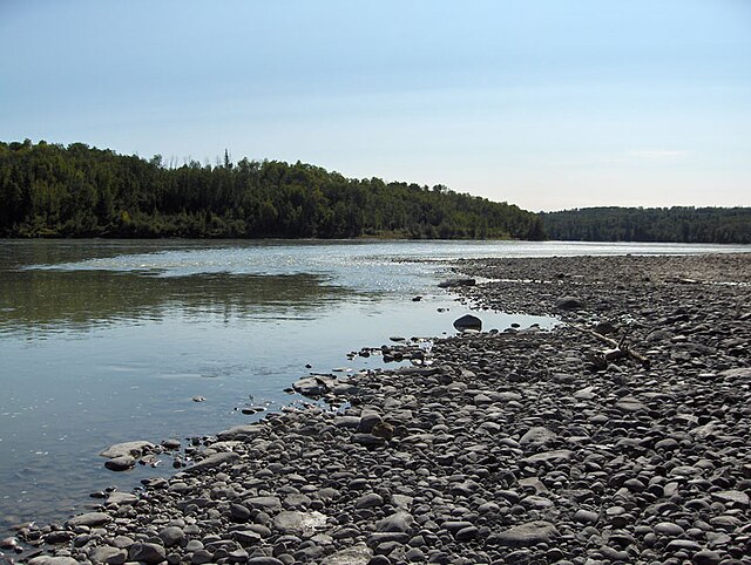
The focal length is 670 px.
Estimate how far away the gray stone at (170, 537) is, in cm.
669.9
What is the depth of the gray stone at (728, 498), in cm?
657.0
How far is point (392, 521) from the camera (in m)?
6.723
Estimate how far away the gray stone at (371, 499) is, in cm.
737.1
